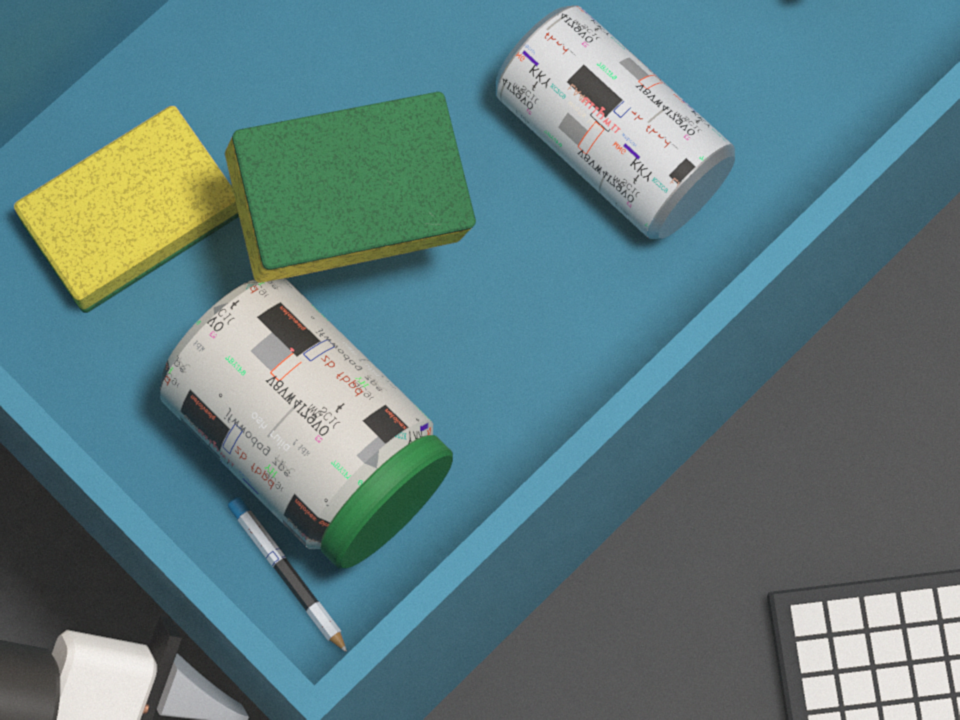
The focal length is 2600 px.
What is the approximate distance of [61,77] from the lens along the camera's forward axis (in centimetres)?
141.6

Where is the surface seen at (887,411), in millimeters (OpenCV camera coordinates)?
(216, 27, 1376)

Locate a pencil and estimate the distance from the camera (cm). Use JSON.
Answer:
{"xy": [286, 572], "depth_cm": 134.3}

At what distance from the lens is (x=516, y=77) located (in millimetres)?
1374

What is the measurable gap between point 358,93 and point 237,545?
0.262m

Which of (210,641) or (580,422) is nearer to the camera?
(210,641)

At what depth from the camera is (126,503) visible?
1139mm

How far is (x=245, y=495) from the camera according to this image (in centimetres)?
136.3

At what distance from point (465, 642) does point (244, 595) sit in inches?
5.87

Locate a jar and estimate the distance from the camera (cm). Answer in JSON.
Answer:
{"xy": [305, 421], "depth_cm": 128.2}

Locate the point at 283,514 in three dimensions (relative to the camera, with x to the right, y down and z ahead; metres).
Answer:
(-0.099, 0.077, 1.301)

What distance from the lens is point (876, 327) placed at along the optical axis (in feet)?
4.561

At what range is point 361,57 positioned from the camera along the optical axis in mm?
1437

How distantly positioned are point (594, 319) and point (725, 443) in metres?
0.097

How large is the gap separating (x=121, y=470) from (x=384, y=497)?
0.560 ft

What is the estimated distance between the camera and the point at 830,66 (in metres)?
1.432

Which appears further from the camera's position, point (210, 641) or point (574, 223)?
point (574, 223)

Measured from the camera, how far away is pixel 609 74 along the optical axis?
136.1 cm
